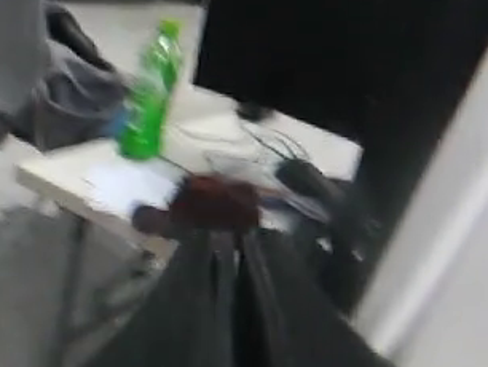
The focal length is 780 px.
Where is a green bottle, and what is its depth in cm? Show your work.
Pixel: (141, 141)
Opposite edges: (136, 160), (168, 20)
Size in the image = √((168 - 136)² + (160 - 20)²) = 144 px
Actual size ≈ 22.1 cm
Distance = focal length · actual size / size in the image = 780 · 22.1 / 144 = 119.7 cm
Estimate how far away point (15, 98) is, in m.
2.044
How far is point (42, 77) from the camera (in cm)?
194.1
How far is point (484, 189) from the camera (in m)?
0.679
